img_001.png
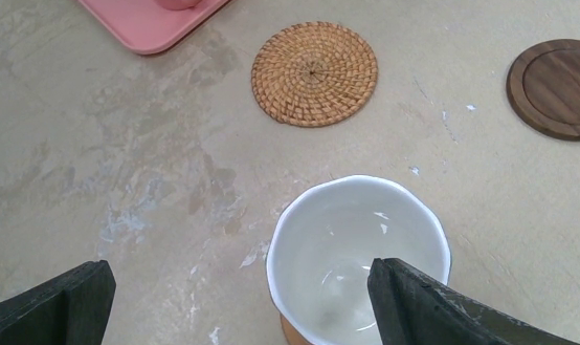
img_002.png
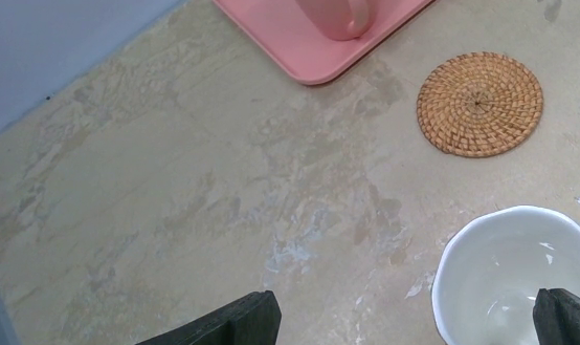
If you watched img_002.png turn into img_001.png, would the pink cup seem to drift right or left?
left
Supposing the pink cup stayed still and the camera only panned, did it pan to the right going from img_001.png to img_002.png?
no
